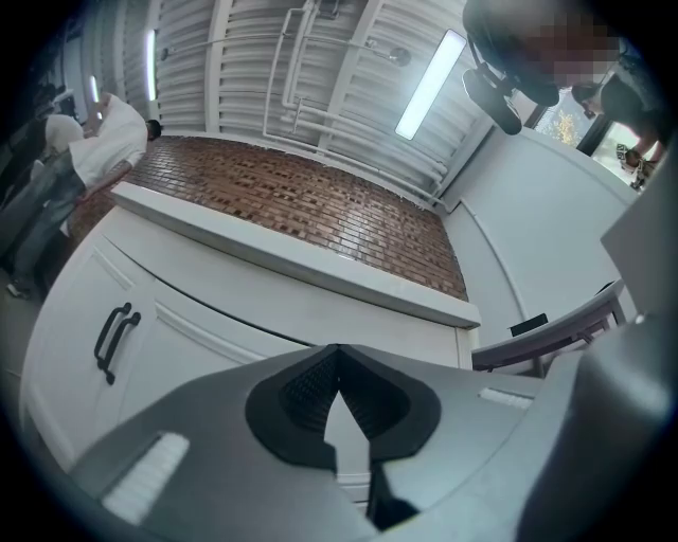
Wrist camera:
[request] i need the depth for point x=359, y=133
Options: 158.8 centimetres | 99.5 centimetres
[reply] 158.8 centimetres
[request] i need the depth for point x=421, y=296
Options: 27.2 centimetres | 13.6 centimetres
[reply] 27.2 centimetres
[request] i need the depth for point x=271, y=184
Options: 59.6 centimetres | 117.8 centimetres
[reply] 117.8 centimetres
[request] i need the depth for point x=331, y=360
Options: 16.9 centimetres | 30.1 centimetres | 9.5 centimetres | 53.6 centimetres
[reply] 9.5 centimetres
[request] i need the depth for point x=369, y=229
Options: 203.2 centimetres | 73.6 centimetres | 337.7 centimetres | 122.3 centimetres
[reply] 122.3 centimetres
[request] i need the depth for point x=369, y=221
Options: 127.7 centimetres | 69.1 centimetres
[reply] 127.7 centimetres
